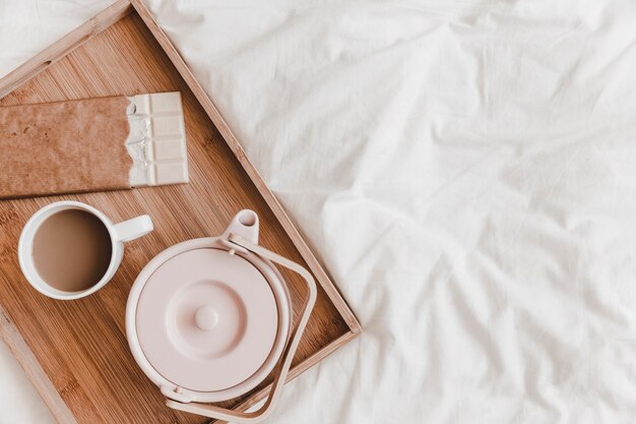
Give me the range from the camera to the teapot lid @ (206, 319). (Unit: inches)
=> approximately 29.6 in
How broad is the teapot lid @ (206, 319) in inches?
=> approximately 4.7 in
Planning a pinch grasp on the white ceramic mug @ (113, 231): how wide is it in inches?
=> approximately 3.2 in
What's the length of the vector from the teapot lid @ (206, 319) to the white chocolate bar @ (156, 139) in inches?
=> approximately 7.1 in
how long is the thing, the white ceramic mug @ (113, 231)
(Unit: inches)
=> approximately 4.5 in
